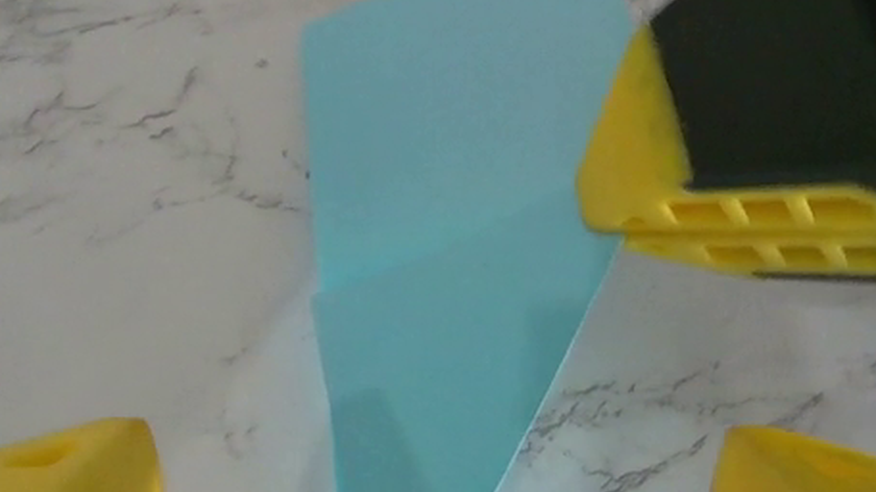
**Question:** What is the separation between the fingertips and the teal paper at <456, 89>?
A) 95 cm
B) 53 cm
C) 29 cm
D) 16 cm
**Answer:** D

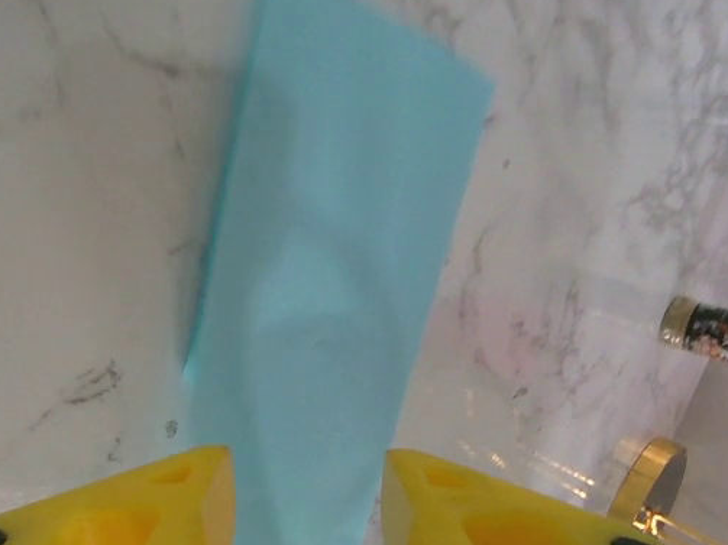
**Question:** What is the separation between the fingertips and the part-folded teal paper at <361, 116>?
A) 5 cm
B) 21 cm
C) 10 cm
D) 3 cm
**Answer:** C

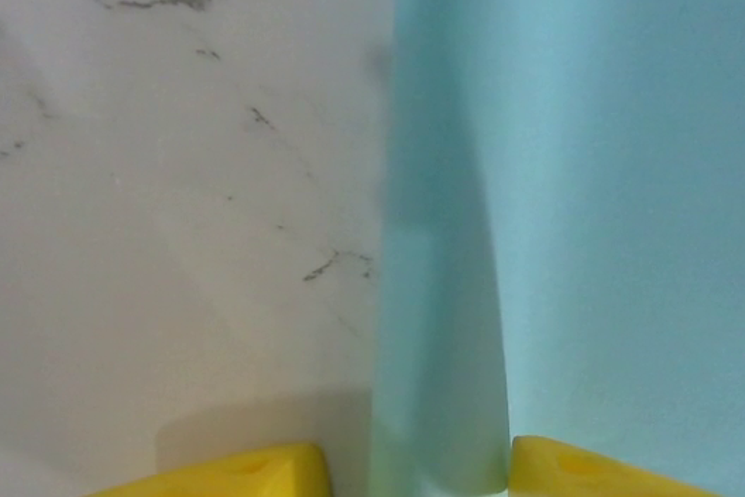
**Question:** What is the separation between the fingertips and the part-folded teal paper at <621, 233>?
A) 2 cm
B) 5 cm
**Answer:** B

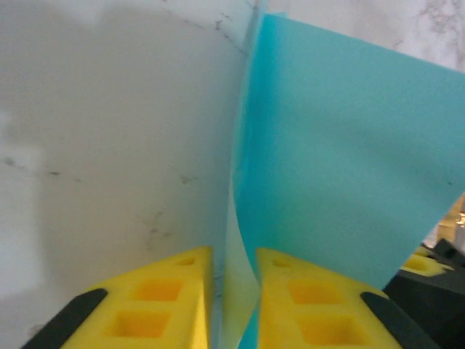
**Question:** What is the separation between the fingertips and the teal paper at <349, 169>?
A) 2 cm
B) 3 cm
C) 1 cm
D) 5 cm
**Answer:** D

